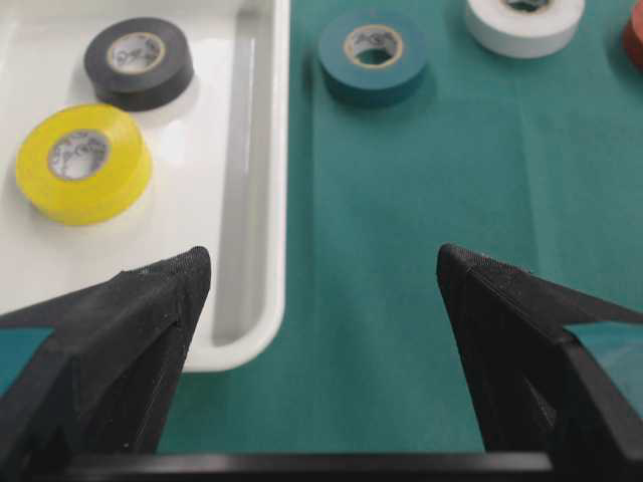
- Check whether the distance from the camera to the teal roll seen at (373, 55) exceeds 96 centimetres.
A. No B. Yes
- A. No
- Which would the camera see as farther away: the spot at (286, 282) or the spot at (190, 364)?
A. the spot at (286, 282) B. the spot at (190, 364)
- A. the spot at (286, 282)
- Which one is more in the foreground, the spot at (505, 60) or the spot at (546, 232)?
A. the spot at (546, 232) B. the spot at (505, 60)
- A. the spot at (546, 232)
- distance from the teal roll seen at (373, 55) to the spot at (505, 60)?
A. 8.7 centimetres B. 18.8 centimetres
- A. 8.7 centimetres
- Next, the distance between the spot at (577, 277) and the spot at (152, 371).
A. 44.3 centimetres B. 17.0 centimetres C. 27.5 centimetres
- C. 27.5 centimetres
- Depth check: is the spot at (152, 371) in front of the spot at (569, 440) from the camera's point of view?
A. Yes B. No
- B. No
